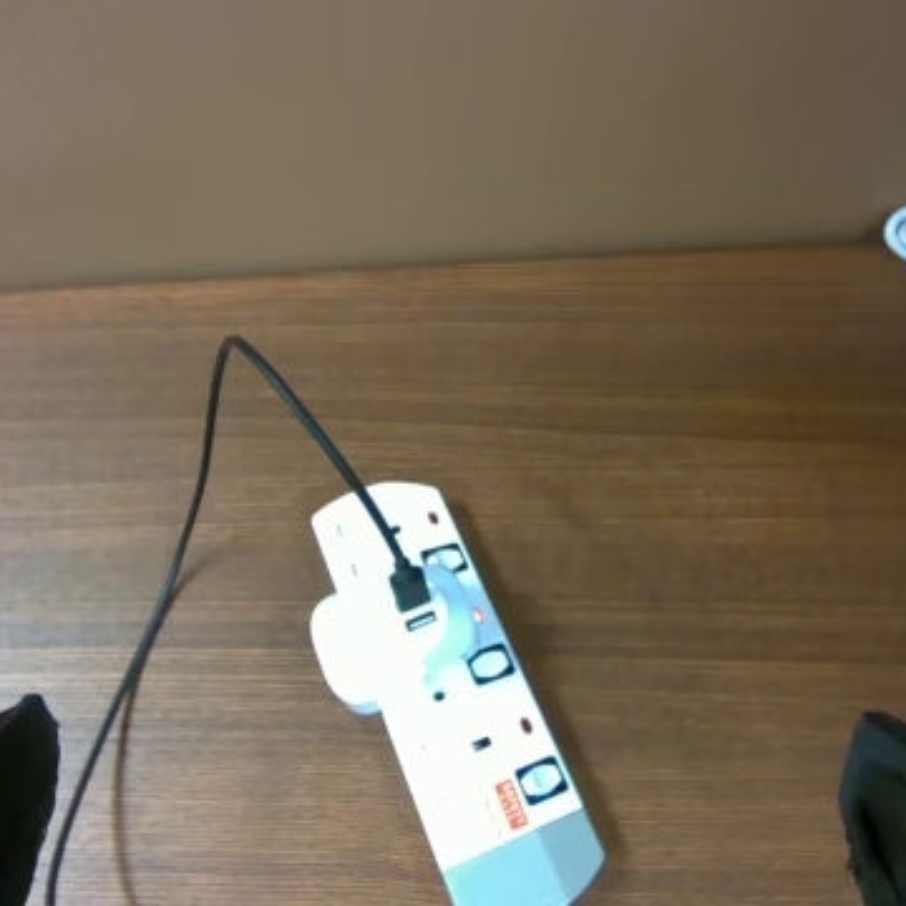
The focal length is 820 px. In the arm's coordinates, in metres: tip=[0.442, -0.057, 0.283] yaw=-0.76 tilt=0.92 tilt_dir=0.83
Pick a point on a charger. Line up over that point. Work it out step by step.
Charger: at (187, 534)
Spot straight below the gripper: (473, 850)
Gap right in the picture ≈ -0.149 m
Gap up in the picture ≈ 0.151 m
Picture right, in the arm's axes = (cos(yaw), sin(yaw)) = (cos(-0.76), sin(-0.76)) = (0.725, -0.689)
Picture up, in the arm's axes = (-sin(yaw), cos(yaw)) = (0.689, 0.725)
Move = gap right × picture right + gap up × picture up = -0.149 × (0.725, -0.689) + 0.151 × (0.689, 0.725) = (-0.004, 0.212) m
Goal = tip + move = (0.442, -0.057) + (-0.004, 0.212) = (0.438, 0.155) m
Length of the move = √((-0.004)² + 0.212²) = 0.212 m
Lined up before moving (within 0.02 m)? 0.212 ≥ 0.02, so no
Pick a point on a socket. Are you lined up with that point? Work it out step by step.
Socket: at (454, 705)
Spot straight below the gripper: (473, 850)
Gap right in the picture ≈ -0.008 m
Gap up in the picture ≈ 0.057 m
Picture right, in the arm's axes = (cos(yaw), sin(yaw)) = (cos(-0.76), sin(-0.76)) = (0.725, -0.689)
Picture up, in the arm's axes = (-sin(yaw), cos(yaw)) = (0.689, 0.725)
Move = gap right × picture right + gap up × picture up = -0.008 × (0.725, -0.689) + 0.057 × (0.689, 0.725) = (0.033, 0.047) m
Goal = tip + move = (0.442, -0.057) + (0.033, 0.047) = (0.475, -0.010) m
Length of the move = √(0.033² + 0.047²) = 0.057 m
Lined up (within 0.02 m)? 0.057 ≥ 0.02, so no
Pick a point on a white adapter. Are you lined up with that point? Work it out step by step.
White adapter: at (361, 645)
Spot straight below the gripper: (473, 850)
Gap right in the picture ≈ -0.045 m
Gap up in the picture ≈ 0.077 m
Picture right, in the arm's axes = (cos(yaw), sin(yaw)) = (cos(-0.76), sin(-0.76)) = (0.725, -0.689)
Picture up, in the arm's axes = (-sin(yaw), cos(yaw)) = (0.689, 0.725)
Move = gap right × picture right + gap up × picture up = -0.045 × (0.725, -0.689) + 0.077 × (0.689, 0.725) = (0.020, 0.087) m
Goal = tip + move = (0.442, -0.057) + (0.020, 0.087) = (0.462, 0.030) m
Length of the move = √(0.020² + 0.087²) = 0.089 m
Lined up (within 0.02 m)? 0.089 ≥ 0.02, so no
